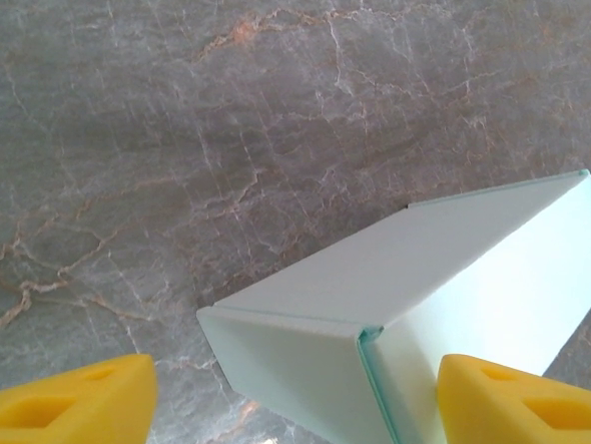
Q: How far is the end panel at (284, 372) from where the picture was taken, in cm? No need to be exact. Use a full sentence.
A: Seen from the camera, the end panel at (284, 372) lies at a depth of 12 cm.
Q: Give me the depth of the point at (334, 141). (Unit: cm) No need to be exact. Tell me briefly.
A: The camera depth at the point at (334, 141) is 23 cm.
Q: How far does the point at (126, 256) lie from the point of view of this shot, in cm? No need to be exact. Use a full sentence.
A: The point at (126, 256) appears at a camera distance of 16 cm.
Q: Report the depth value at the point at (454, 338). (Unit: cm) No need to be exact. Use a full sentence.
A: Looking through the camera, the point at (454, 338) is about 10 cm away.
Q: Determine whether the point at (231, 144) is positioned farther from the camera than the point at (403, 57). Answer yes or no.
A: No
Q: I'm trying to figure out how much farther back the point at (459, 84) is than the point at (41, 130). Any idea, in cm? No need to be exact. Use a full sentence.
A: The extra depth of the point at (459, 84) over the point at (41, 130) is 16 cm.
